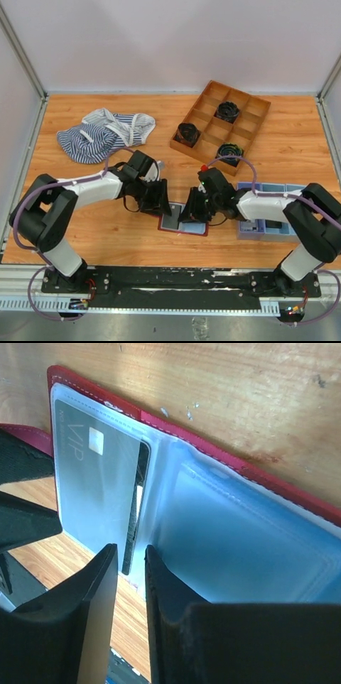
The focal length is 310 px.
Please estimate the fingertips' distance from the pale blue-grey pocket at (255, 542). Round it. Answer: 3 inches
